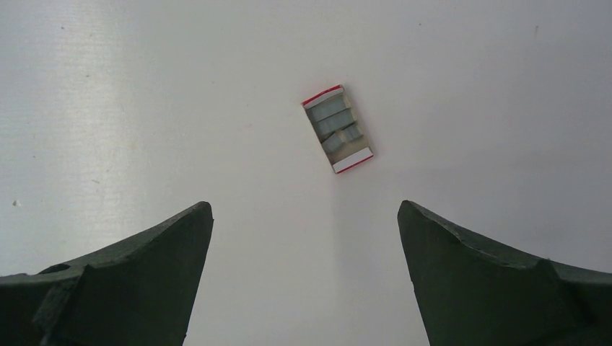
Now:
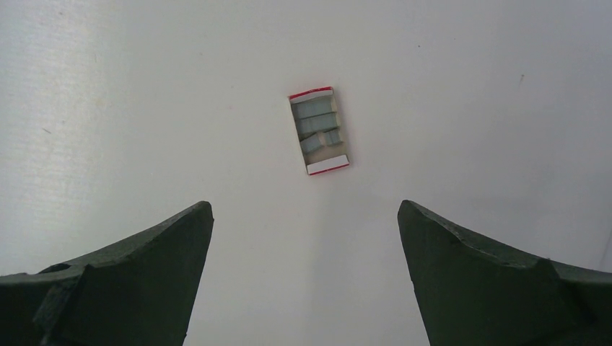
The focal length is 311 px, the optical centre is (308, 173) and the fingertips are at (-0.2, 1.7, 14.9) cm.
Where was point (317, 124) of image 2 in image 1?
[334, 124]
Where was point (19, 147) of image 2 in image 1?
[76, 200]
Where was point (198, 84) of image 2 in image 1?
[216, 109]
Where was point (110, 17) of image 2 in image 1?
[128, 68]
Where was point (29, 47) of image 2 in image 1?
[68, 111]
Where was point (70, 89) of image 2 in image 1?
[107, 140]
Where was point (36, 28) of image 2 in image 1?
[70, 94]
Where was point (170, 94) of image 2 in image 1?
[194, 124]
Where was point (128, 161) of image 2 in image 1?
[169, 194]
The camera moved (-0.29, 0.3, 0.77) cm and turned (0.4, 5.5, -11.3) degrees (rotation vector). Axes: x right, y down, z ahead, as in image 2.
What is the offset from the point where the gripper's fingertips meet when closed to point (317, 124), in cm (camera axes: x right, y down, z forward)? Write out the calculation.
In image 1: (334, 124)
Lens distortion: small
Without the rotation = (334, 124) rotated by (-0.4, -5.5, 11.3) degrees = (313, 130)
Parallax in y = 130 − 124 = 6 px, too small to triangulate
Depth by eye ≈ 26.5 cm
Right of the camera = (x − centre x) × depth ÷ focal length = (317 − 308) × 26.5 ÷ 311 = 0.8 cm
Down from the camera = (y − centre y) × depth ÷ focal length = (124 − 173) × 26.5 ÷ 311 = -4.2 cm
From the fingertips = (right, down, depth) − fingertips = (0.8, -4.2, 26.5) − (-0.2, 1.7, 14.9) = (1.0, -5.9, 11.6) cm
Is that point where the fingertips would close? no
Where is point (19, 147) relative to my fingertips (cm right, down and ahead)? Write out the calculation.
In image 1: (76, 200)
Lens distortion: small
Without the rotation = (76, 200) rotated by (-0.4, -5.5, 11.3) degrees = (25, 152)
Parallax in x = 25 − 19 = 6 px, too small to triangulate
Depth by eye ≈ 22.4 cm
Right of the camera ≈ -21.1 cm
Down from the camera ≈ -1.9 cm
From the fingertips = (right, down, depth) − fingertips = (-21.1, -1.9, 22.4) − (-0.2, 1.7, 14.9) = (-20.9, -3.6, 7.5) cm
Is that point where the fingertips would close? no
